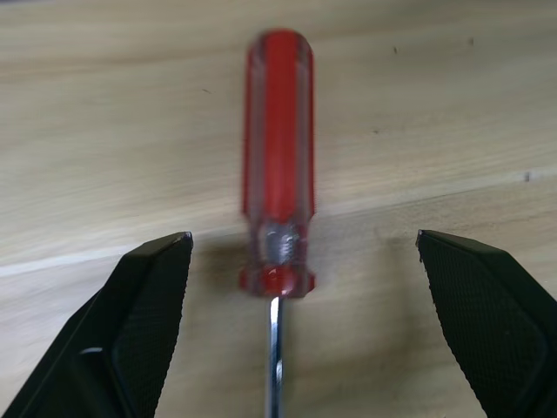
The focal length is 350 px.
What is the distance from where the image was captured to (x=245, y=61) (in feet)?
0.431

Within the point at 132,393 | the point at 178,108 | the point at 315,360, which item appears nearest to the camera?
the point at 132,393

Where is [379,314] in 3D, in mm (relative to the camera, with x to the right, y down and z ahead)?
(33, 34, 111)

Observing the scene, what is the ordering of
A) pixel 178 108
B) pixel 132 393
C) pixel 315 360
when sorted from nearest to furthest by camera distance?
pixel 132 393 → pixel 315 360 → pixel 178 108

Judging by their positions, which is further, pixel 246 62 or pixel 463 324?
pixel 246 62

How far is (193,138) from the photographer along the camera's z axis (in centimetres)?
12.5

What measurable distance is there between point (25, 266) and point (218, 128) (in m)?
0.081

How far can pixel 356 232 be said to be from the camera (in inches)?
4.68

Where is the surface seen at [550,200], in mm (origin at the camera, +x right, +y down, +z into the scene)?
(99, -4, 123)

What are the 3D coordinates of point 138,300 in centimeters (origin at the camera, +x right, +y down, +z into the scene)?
(-2.7, 1.7, 6.5)

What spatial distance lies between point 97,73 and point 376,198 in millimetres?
116

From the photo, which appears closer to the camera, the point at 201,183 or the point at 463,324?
the point at 463,324

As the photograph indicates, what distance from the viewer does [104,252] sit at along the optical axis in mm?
117

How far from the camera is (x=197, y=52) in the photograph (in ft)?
0.433

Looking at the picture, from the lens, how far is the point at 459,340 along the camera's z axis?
0.080 m

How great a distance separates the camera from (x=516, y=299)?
0.064 meters

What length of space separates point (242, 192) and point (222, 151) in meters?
0.019

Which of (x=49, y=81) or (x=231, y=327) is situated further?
(x=49, y=81)

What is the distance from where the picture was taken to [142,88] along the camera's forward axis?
0.129 meters

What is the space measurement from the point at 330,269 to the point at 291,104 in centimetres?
5.5

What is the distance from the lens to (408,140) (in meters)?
0.126

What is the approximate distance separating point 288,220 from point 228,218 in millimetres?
27

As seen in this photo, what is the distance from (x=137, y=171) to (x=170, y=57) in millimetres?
47
